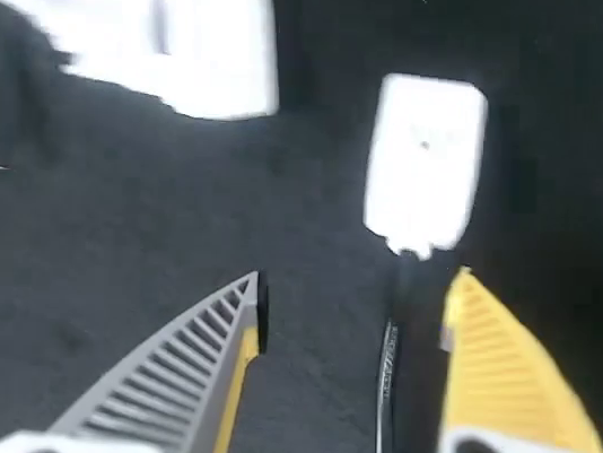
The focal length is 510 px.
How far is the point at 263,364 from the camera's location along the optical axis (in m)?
0.19

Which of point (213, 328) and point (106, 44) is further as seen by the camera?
point (106, 44)

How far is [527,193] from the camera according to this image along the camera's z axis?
0.550 feet

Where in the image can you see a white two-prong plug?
[427,163]

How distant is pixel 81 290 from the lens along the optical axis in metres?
0.20

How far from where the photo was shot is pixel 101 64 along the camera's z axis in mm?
165

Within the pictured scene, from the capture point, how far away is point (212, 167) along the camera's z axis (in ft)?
0.60

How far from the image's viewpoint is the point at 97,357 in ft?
0.67

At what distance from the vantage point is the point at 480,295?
122mm

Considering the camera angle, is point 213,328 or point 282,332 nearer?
point 213,328

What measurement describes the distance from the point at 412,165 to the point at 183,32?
0.277 feet

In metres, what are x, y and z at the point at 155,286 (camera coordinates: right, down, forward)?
(-0.056, 0.023, 0.196)

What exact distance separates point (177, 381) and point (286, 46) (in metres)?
0.12

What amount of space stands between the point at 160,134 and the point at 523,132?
0.12m

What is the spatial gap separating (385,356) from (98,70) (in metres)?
0.14

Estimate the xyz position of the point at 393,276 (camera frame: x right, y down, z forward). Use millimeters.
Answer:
(32, 17, 180)

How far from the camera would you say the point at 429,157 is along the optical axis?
6.35 inches

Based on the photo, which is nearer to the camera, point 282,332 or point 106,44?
point 106,44
